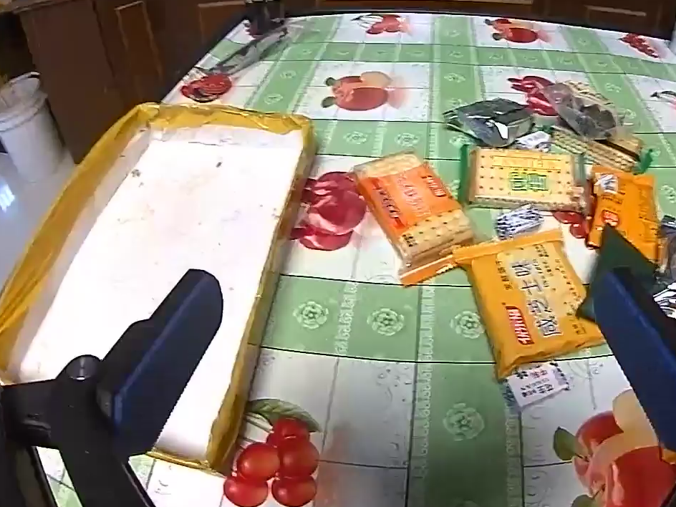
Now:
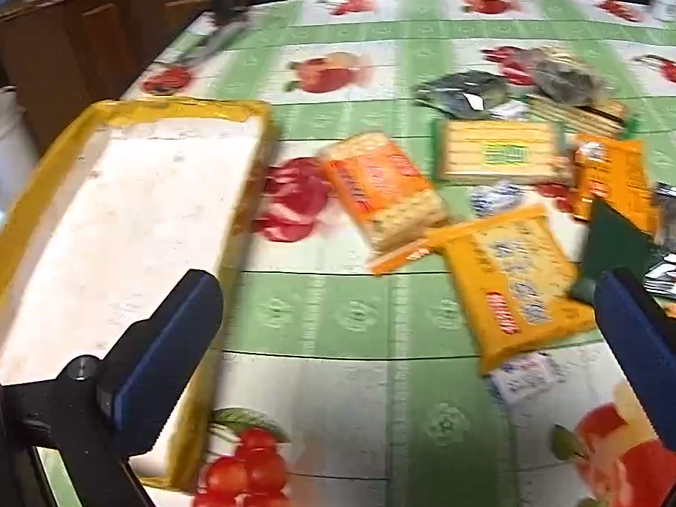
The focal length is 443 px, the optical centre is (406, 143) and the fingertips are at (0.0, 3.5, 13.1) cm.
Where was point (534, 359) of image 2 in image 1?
[545, 368]
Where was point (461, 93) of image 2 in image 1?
[490, 121]
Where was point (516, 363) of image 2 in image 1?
[529, 370]
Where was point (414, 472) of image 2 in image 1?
[431, 463]
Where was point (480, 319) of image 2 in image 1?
[498, 330]
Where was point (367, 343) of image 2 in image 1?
[395, 346]
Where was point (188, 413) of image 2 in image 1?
[228, 402]
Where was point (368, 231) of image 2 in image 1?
[400, 245]
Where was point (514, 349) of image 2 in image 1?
[527, 358]
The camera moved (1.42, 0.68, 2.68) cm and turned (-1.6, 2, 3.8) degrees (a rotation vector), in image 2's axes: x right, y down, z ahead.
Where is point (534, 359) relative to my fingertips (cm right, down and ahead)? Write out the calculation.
In image 1: (545, 368)
Lens distortion: too large to triangulate
Depth by eye ~ 19.9 cm
Right of the camera ~ 6.5 cm
Down from the camera ~ 11.0 cm
Offset = (right, down, depth) - fingertips = (6.5, 11.0, 19.9) - (0.0, 3.5, 13.1) = (6.5, 7.5, 6.8) cm
Is that point where the fingertips would close? no
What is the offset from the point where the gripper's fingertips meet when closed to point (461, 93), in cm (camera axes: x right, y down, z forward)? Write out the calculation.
In image 1: (490, 121)
Lens distortion: too large to triangulate
Depth by eye ~ 36.7 cm
Right of the camera = (x - centre x) * depth / focal length = (461 - 406) * 36.7 / 443 = 4.6 cm
Down from the camera = (y - centre y) * depth / focal length = (93 - 143) * 36.7 / 443 = -4.1 cm
Offset = (right, down, depth) - fingertips = (4.6, -4.1, 36.7) - (0.0, 3.5, 13.1) = (4.6, -7.6, 23.6) cm
Is that point where the fingertips would close? no
